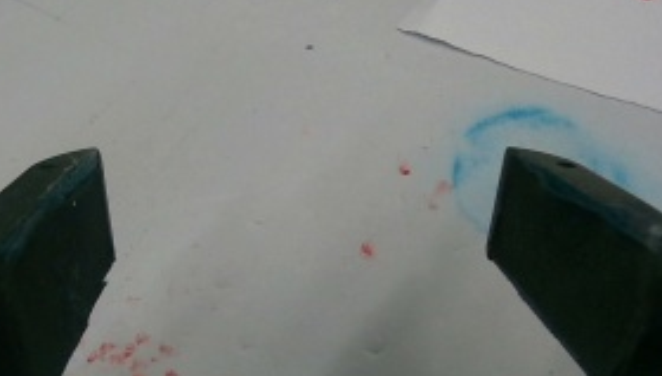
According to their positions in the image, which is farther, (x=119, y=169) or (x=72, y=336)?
(x=119, y=169)

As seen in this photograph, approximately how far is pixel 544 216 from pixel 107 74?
194 mm

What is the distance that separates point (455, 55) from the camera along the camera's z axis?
0.613 feet

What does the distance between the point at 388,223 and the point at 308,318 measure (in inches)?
1.45

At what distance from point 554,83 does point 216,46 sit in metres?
0.129

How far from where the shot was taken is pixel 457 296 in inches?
5.50

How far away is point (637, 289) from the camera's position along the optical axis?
0.245ft

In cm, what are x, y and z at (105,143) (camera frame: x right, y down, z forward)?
(-9.0, -1.8, 19.7)

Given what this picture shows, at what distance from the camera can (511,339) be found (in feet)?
0.432

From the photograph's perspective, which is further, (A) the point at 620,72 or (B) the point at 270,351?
(A) the point at 620,72

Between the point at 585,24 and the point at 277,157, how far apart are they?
11.1 cm

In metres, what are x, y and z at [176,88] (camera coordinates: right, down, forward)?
(-0.063, -0.040, 0.206)

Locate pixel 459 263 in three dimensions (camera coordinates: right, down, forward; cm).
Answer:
(3.5, 2.1, 14.5)

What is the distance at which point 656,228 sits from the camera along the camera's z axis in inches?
2.99

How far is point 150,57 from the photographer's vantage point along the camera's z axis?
22.0cm

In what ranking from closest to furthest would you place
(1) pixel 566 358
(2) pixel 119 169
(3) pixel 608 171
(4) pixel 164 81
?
(1) pixel 566 358 < (3) pixel 608 171 < (2) pixel 119 169 < (4) pixel 164 81

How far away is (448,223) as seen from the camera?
5.98 inches

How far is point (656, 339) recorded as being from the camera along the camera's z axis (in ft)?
0.248

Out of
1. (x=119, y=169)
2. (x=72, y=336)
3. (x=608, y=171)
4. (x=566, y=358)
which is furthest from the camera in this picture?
(x=119, y=169)

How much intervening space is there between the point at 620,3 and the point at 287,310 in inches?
5.92

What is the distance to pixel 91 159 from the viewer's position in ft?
0.309

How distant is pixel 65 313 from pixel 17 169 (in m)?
0.148
